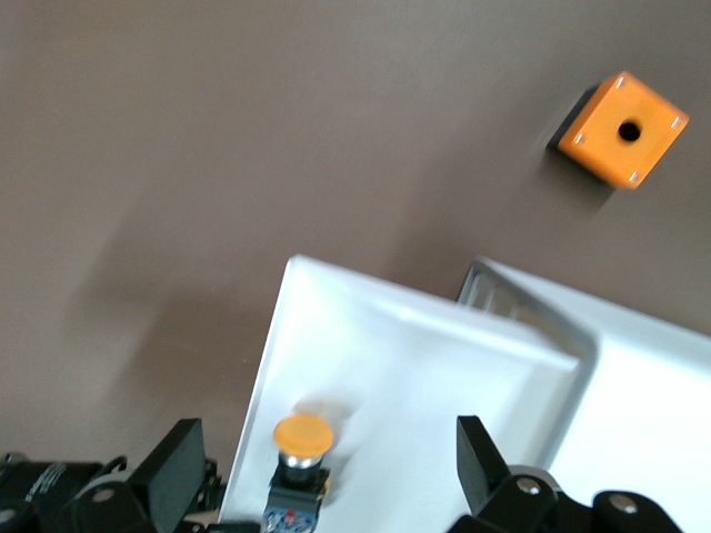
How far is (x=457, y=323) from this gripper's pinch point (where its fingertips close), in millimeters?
100

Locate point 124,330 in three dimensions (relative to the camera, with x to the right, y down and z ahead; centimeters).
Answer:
(-28.2, 7.5, 51.6)

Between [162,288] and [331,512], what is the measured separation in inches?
12.92

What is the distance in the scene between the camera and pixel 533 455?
0.246m

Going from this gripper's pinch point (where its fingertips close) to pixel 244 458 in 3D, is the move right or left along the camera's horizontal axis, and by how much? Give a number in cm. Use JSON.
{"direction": "left", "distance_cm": 6.7}

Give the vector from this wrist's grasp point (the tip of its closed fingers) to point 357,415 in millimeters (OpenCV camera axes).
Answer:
(10, 38, 120)

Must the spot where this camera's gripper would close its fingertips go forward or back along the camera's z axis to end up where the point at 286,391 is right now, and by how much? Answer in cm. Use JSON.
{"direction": "forward", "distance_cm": 11.7}

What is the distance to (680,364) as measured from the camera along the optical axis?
0.213m

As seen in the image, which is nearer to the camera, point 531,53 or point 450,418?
point 450,418

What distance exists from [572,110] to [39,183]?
1.938 feet

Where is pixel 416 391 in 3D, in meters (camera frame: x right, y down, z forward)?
(0.037, 0.080, 0.277)

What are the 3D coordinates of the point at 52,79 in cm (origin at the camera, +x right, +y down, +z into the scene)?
(-33.0, -20.4, 46.0)

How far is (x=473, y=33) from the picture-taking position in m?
0.435

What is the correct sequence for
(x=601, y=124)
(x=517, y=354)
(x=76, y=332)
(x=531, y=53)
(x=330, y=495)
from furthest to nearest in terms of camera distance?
(x=76, y=332), (x=531, y=53), (x=601, y=124), (x=330, y=495), (x=517, y=354)

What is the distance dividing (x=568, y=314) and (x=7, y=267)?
1.961 ft

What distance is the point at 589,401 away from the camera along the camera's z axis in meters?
0.217

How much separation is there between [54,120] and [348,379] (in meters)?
0.446

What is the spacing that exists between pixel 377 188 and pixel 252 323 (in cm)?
21.5

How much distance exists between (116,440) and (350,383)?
1.428 feet

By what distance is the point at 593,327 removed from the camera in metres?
0.236

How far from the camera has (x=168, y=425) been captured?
0.542 metres

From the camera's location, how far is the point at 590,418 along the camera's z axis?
0.219m

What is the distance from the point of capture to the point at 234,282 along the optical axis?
49.9 cm

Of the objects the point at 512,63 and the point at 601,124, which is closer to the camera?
the point at 601,124

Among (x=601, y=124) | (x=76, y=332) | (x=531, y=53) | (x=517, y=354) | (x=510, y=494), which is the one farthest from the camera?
(x=76, y=332)

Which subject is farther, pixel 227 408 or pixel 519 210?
pixel 227 408

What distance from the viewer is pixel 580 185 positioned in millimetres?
459
